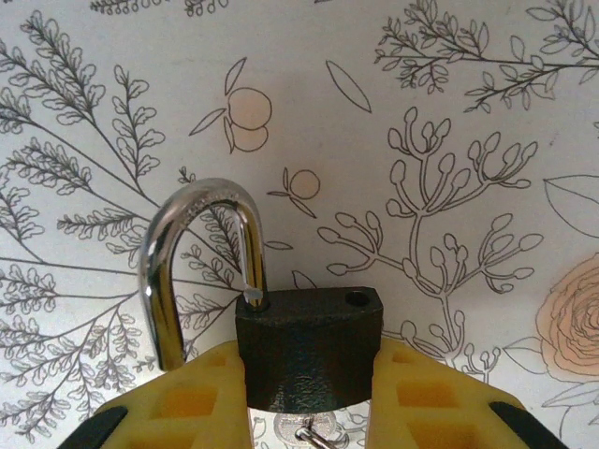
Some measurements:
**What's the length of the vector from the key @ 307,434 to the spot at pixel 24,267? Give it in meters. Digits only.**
0.082

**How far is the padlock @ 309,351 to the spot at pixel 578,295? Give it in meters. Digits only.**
0.074

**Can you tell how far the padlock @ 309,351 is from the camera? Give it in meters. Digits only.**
0.079

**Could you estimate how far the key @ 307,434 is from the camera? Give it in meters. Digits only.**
0.097

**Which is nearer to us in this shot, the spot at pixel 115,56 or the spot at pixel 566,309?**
spot at pixel 115,56

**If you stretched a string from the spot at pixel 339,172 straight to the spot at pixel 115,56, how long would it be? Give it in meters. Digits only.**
0.053

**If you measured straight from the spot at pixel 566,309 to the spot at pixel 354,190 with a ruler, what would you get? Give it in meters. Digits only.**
0.067

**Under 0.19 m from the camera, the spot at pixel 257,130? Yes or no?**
yes

